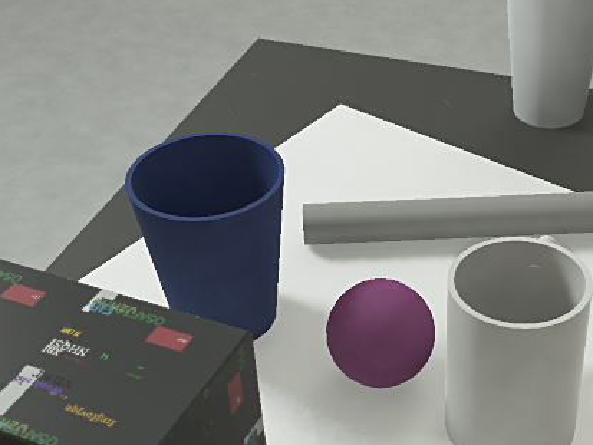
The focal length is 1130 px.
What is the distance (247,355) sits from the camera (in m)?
0.331

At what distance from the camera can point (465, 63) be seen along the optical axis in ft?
9.128

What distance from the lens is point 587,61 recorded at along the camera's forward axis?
0.760 m

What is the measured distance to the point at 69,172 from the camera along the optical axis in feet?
8.190

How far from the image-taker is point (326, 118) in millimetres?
815

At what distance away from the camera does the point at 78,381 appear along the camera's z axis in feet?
1.042

